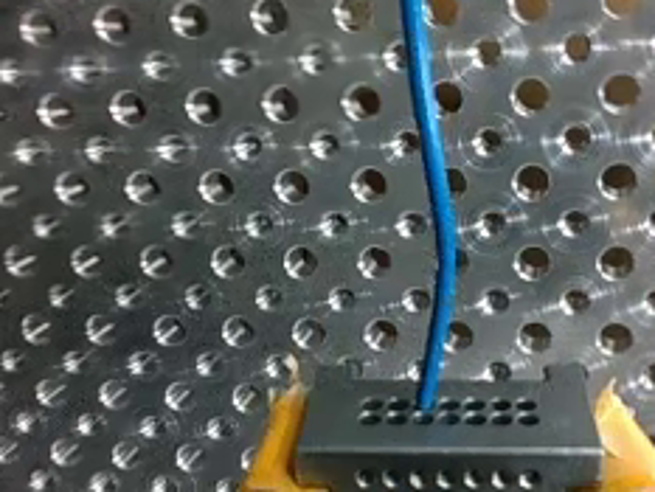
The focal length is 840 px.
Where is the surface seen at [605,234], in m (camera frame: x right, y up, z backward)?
(0.066, 0.003, -0.196)

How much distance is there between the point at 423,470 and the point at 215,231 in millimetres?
124

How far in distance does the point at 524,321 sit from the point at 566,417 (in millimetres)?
93

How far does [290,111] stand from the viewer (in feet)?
0.708

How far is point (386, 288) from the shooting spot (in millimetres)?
217

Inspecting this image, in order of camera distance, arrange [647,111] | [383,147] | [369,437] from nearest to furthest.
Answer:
[369,437] < [647,111] < [383,147]

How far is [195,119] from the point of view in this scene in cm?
21.9

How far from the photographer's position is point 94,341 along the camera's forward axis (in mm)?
248

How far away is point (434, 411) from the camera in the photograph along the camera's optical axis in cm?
12.1

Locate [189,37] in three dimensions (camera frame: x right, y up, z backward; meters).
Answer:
(-0.032, 0.049, -0.213)

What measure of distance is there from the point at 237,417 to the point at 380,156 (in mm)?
87

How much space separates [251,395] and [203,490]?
0.118ft

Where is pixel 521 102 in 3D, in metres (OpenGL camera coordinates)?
(0.045, 0.034, -0.198)

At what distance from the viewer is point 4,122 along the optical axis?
9.24 inches

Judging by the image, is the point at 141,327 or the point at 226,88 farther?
the point at 141,327

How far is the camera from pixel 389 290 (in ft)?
0.712

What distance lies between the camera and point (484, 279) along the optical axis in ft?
0.685

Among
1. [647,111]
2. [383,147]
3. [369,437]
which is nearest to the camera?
[369,437]

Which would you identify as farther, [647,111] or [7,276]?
[7,276]

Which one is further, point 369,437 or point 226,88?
point 226,88

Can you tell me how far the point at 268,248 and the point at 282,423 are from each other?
3.71 inches

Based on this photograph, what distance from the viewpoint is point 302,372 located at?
9.12 inches

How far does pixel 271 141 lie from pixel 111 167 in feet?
0.146
